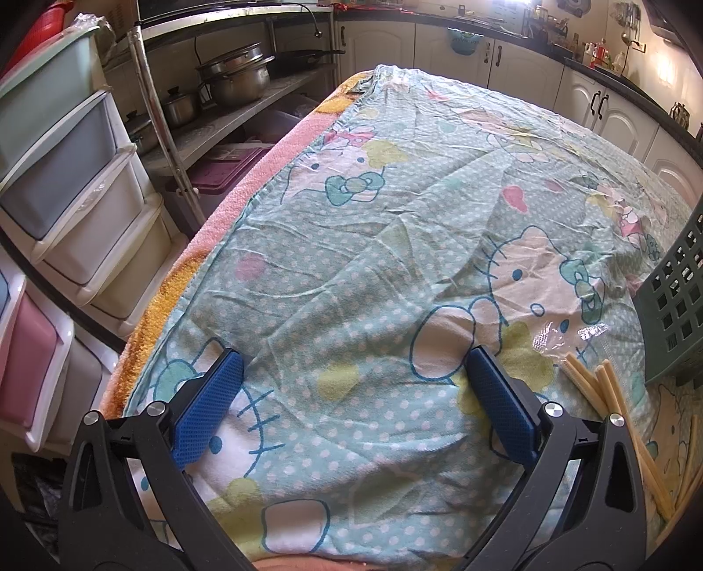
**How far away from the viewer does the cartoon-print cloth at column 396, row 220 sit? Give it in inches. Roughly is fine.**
6 in

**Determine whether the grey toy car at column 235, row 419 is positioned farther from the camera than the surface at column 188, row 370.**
I can't answer that: there isn't a grey toy car in the photo.

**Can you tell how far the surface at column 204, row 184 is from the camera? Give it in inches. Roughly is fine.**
24 in

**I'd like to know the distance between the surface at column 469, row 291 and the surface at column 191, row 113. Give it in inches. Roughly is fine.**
38 in

